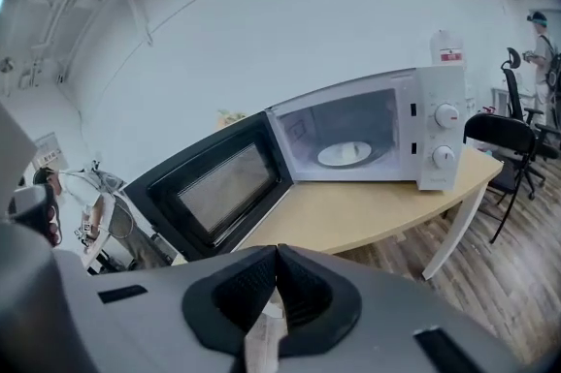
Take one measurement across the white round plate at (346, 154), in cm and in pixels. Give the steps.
Physical span ≈ 15.3 cm
Edge pixels: (317, 159), (371, 149)
Apparent span = sqrt((371 - 317)^2 + (159 - 149)^2) = 55 px
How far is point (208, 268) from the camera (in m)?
0.064
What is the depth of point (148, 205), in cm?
18.6
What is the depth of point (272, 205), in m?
0.389
